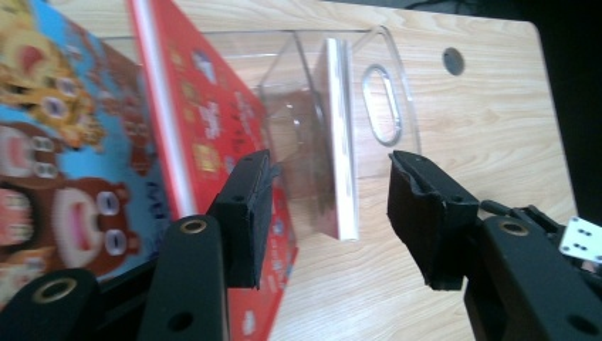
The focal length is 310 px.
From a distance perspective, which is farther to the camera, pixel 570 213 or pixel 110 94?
pixel 570 213

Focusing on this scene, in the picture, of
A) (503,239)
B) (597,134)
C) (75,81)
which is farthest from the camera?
(597,134)

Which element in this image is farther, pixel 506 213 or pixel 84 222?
pixel 506 213

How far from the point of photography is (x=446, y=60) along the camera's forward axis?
1.677 ft

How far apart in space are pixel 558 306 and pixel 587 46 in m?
1.422

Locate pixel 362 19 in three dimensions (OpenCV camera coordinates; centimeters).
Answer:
(9.2, -22.4, 45.5)

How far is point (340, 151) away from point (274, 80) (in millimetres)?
145

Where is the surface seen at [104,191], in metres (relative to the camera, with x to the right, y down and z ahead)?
(-0.092, 0.010, 0.143)

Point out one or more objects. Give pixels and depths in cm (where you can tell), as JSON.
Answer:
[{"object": "red book", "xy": [206, 128]}, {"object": "holder", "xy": [408, 107], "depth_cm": 27.8}]

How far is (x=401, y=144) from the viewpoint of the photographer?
11.54 inches

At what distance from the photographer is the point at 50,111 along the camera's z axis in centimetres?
12.0

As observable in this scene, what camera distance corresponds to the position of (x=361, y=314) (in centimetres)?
39.5

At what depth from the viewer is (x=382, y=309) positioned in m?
0.408

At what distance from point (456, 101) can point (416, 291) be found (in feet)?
1.015

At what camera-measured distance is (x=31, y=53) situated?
0.119m

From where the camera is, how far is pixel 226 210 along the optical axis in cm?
7.5

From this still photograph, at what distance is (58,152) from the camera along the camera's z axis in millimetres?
120
